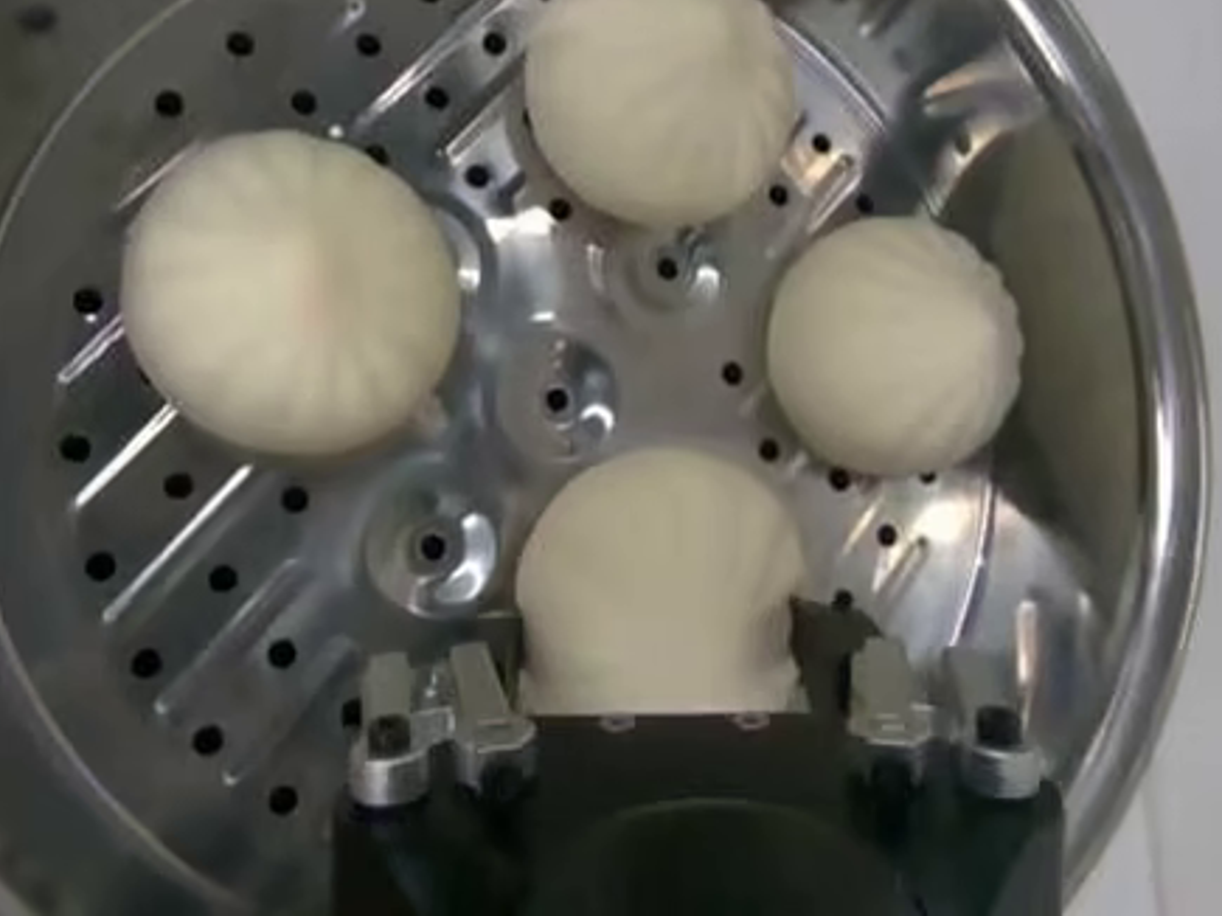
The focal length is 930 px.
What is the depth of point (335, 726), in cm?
22.5
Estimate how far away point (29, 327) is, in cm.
21.5
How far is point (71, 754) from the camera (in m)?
0.201
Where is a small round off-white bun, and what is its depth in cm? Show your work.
Pixel: (290, 296)
Edge pixels: (122, 293), (459, 293)
Size in pixels = 459 − 122 = 337 px
True size ≈ 7.2 cm
Distance = focal length × true size / size in pixels = 930 × 7.2 / 337 = 19.9 cm
